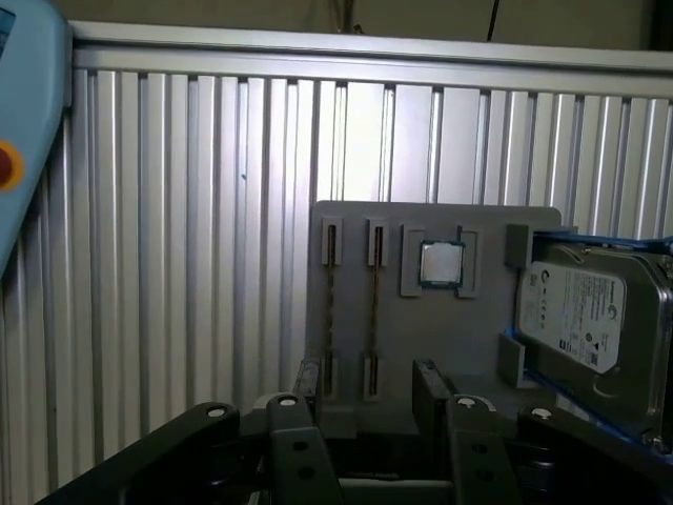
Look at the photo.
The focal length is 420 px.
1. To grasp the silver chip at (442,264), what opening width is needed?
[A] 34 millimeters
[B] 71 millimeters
A
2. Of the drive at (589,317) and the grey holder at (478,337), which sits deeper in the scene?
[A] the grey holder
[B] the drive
A
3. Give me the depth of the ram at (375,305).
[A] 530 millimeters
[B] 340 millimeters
B
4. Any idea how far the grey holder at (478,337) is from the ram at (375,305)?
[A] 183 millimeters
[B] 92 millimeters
B
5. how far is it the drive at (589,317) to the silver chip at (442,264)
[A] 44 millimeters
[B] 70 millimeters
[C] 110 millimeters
C
